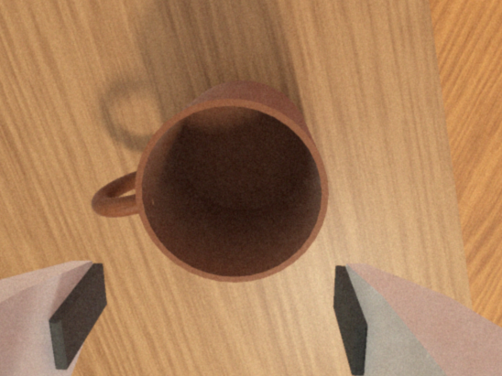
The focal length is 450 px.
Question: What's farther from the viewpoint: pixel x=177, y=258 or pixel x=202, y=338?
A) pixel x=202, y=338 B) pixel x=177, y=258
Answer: A

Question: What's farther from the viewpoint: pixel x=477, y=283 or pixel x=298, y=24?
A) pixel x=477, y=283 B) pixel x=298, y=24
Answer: A

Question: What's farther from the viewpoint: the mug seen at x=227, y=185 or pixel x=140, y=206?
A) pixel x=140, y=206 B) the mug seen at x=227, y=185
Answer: B

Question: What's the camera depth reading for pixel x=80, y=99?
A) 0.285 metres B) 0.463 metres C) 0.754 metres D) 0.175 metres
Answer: A

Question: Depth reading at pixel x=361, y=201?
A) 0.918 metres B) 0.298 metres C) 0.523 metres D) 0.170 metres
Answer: B

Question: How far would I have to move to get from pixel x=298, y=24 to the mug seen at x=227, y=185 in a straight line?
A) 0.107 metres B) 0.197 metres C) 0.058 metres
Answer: A

